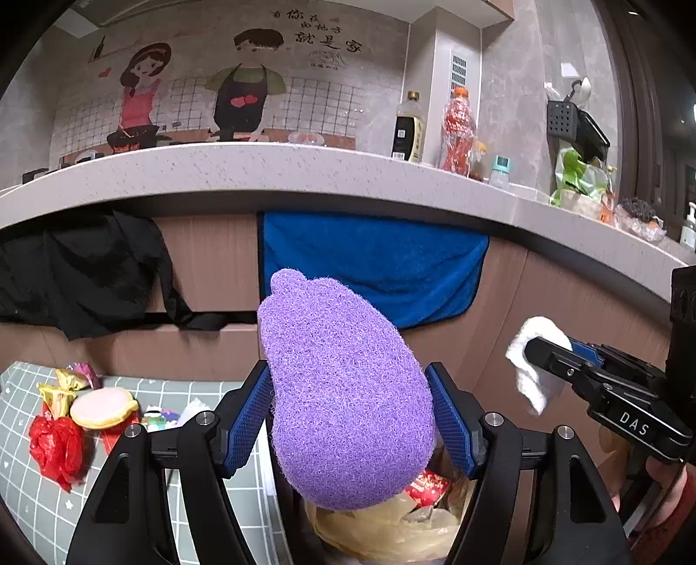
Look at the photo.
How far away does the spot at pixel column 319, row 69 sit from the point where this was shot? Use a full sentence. From the viewpoint of this photo, the spot at pixel column 319, row 69 is 64.9 centimetres away.
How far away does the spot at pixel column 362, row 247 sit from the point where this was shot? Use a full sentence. From the viewpoint of this photo, the spot at pixel column 362, row 247 is 34.2 centimetres away.
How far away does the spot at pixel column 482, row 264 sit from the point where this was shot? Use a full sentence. From the viewpoint of this photo, the spot at pixel column 482, row 264 is 42.7 centimetres away.
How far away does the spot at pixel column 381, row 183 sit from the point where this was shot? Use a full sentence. From the viewpoint of this photo, the spot at pixel column 381, row 183 is 29.9 centimetres away.
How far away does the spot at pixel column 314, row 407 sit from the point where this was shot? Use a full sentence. From the viewpoint of this photo, the spot at pixel column 314, row 407 is 8.9 centimetres away.
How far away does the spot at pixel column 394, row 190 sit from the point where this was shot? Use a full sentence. From the viewpoint of this photo, the spot at pixel column 394, row 190 is 30.8 centimetres away.
